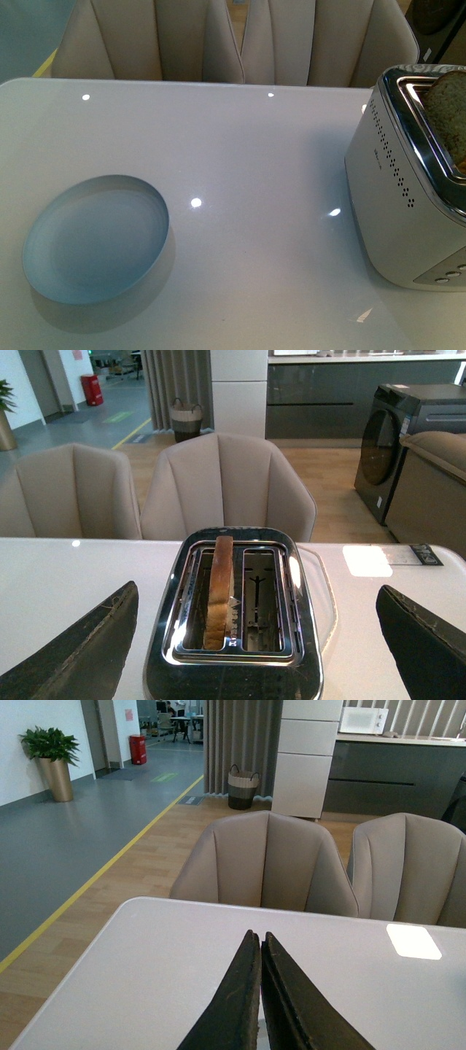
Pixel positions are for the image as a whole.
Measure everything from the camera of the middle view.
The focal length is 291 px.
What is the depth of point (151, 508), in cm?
78.7
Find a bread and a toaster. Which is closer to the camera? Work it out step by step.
Bread: pixel (217, 591), depth ≈ 27.7 cm
Toaster: pixel (233, 681), depth ≈ 22.5 cm
Comparison: 22.5 < 27.7
Closer to the camera: toaster
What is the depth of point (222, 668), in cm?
23.4
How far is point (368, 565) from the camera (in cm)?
63.7
